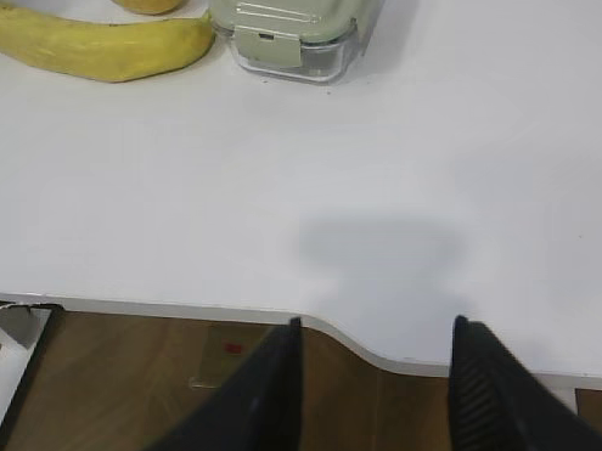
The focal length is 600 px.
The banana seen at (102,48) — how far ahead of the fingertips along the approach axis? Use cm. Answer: 34.3cm
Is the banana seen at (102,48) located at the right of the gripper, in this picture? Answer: no
